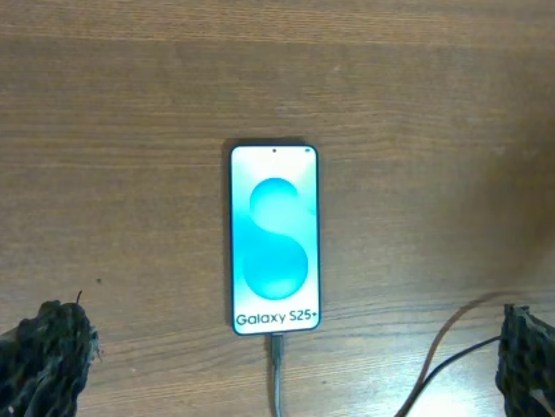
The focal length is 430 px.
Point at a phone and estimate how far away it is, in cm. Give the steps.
Pixel: (274, 209)
Endpoints: (273, 144), (276, 330)
Size in the image = sqrt((276 - 273)^2 + (330 - 144)^2) = 186 px
Physical size: about 15.6 cm
Depth = focal length * physical size / size in the image = 430 * 15.6 / 186 = 36.1 cm
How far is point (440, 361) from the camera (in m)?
0.406
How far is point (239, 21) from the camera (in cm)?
37.0
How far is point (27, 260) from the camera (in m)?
0.328
